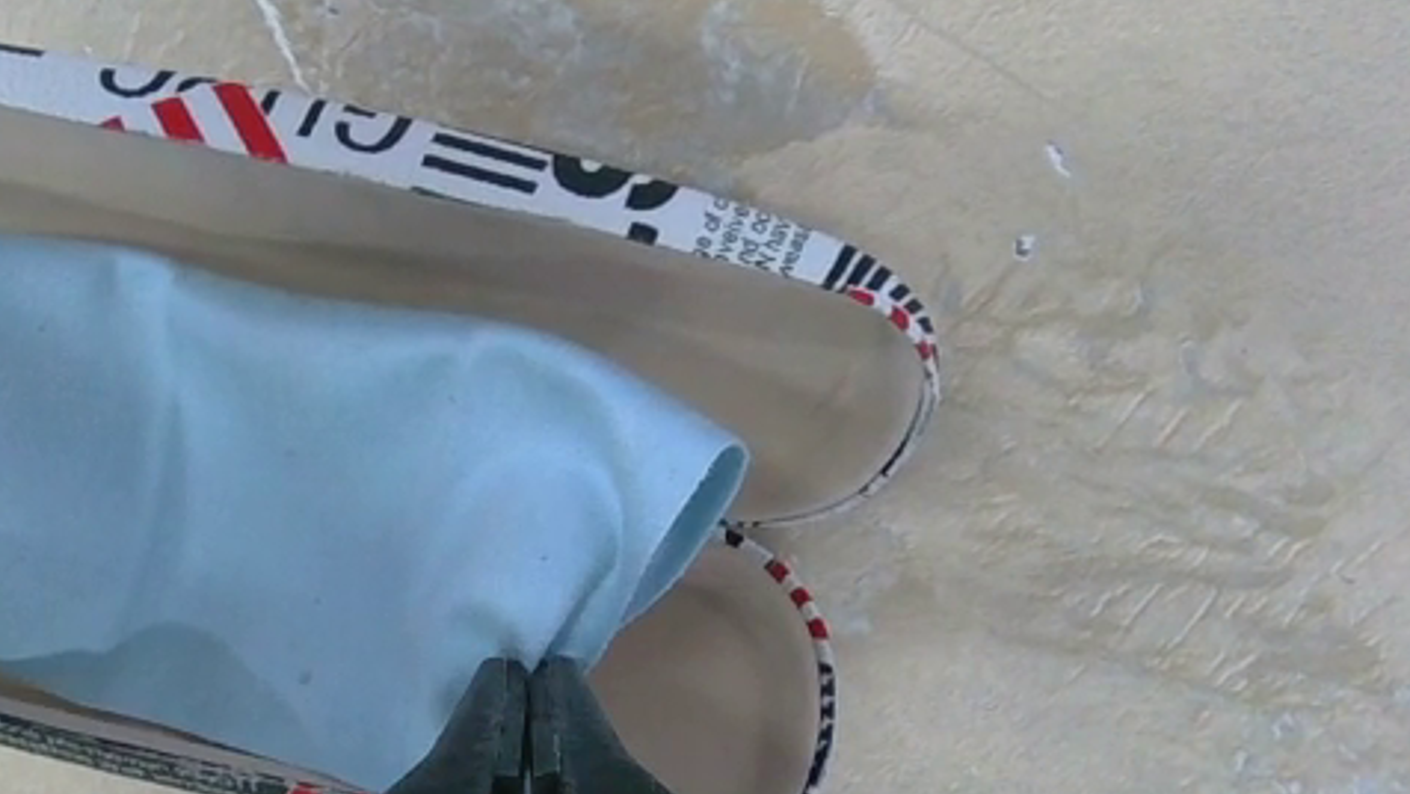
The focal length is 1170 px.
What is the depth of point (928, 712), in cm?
20.2
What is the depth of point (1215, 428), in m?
0.186
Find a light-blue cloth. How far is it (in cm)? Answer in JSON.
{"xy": [259, 514], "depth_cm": 15.6}
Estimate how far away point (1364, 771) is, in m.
0.199
